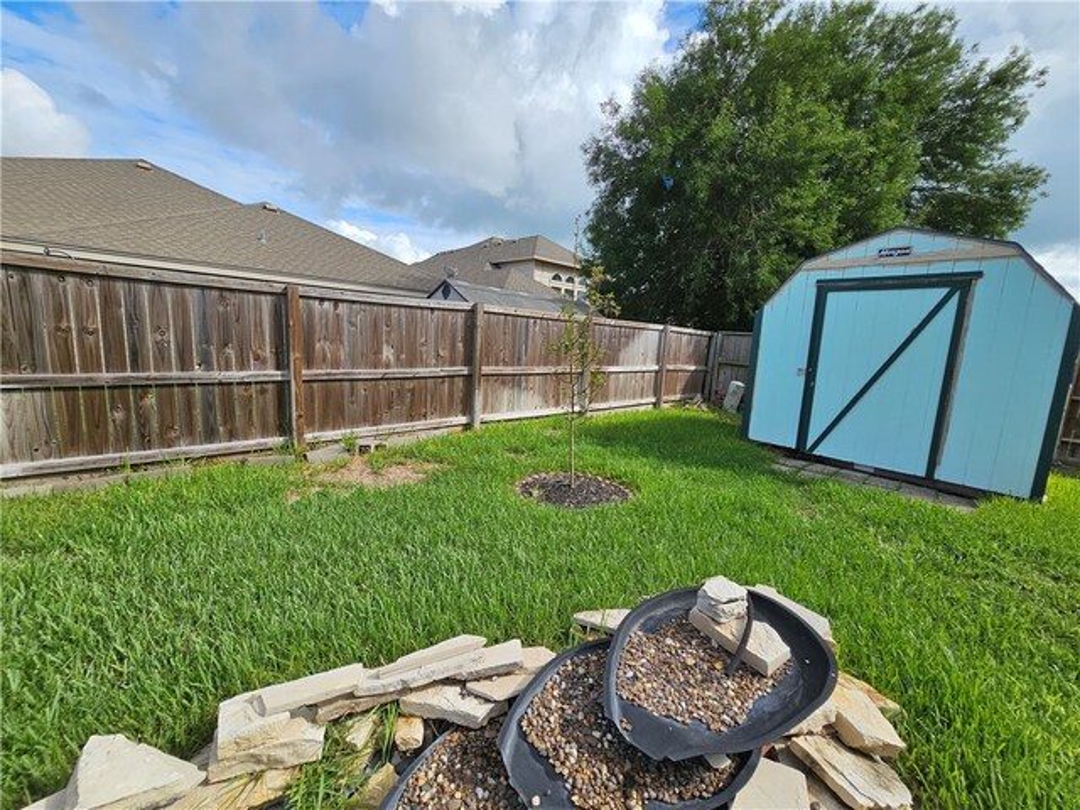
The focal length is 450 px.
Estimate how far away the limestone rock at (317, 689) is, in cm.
152.1
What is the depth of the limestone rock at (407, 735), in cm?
152.4
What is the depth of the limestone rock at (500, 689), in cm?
160.8
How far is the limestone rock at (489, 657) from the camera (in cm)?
169.2
